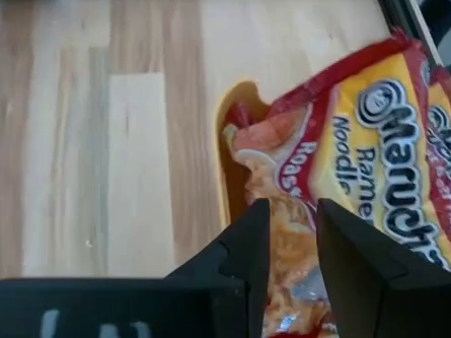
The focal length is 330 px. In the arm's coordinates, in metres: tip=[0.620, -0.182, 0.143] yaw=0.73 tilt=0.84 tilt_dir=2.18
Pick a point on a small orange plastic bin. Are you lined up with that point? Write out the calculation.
Small orange plastic bin: at (226, 155)
Where the gripper would land, going straight down: (275, 238)
Offset right in the image ≈ -0.023 m
Offset up in the image ≈ 0.048 m
Image right, in the arm's axes = (cos(yaw), sin(yaw)) = (cos(0.73), sin(0.73)) = (0.745, 0.667)
Image up, in the arm's axes = (-sin(yaw), cos(yaw)) = (-0.667, 0.745)
Move = offset right × image right + offset up × image up = -0.023 × (0.745, 0.667) + 0.048 × (-0.667, 0.745) = (-0.049, 0.020) m
Target = tip + move = (0.620, -0.182) + (-0.049, 0.020) = (0.571, -0.162) m
Distance to move = √((-0.049)² + 0.020²) = 0.053 m
Lined up (within 0.02 m)? 0.053 ≥ 0.02, so no
